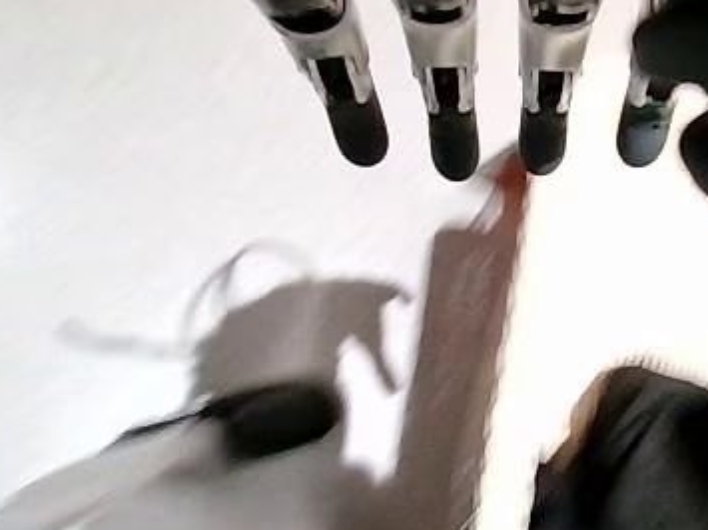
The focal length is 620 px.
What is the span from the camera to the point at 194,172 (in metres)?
0.63

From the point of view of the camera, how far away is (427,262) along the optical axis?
621 mm

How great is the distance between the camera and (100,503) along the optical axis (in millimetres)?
149

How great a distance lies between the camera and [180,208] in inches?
24.41

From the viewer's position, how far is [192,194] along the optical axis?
0.62m

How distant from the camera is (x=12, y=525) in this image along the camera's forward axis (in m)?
0.14
